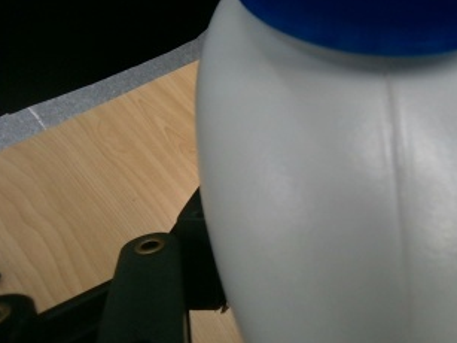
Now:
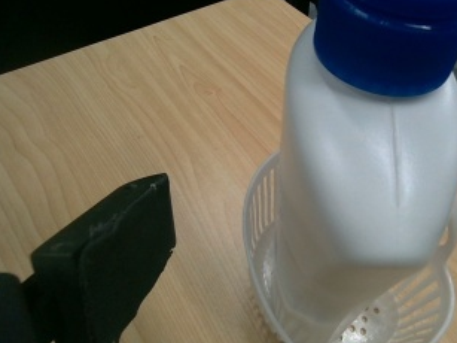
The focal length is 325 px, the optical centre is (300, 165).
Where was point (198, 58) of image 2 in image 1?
[181, 119]
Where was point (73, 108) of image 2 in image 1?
[72, 176]
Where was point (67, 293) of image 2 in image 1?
on the gripper
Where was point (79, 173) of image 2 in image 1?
[84, 239]
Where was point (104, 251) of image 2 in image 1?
on the gripper
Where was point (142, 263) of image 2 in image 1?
on the gripper
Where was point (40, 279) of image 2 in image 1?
on the gripper
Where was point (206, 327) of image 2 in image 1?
out of view
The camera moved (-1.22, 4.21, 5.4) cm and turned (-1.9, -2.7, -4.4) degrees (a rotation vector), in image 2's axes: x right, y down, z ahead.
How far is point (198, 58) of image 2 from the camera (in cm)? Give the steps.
Same point in image 1: (181, 119)
Lens distortion: small
Corrected for the turn = (181, 119) rotated by (1.9, 2.7, 4.4) degrees = (202, 100)
Disparity in y = 100 - 58 = 42 px
Pixels from centre = 100 - 165 = -65 px
Depth = (focal length * move down - pixels from centre * move ahead) / disparity = (325 * 4.21 - (-65) * 5.4) / 42 = (1368.25 - (-351)) / 42 = 1719.25 / 42 = 40.9 cm
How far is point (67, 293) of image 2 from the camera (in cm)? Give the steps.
Same point in image 1: it moves with the camera, so can't triangulate
Depth ≈ 5.5 cm
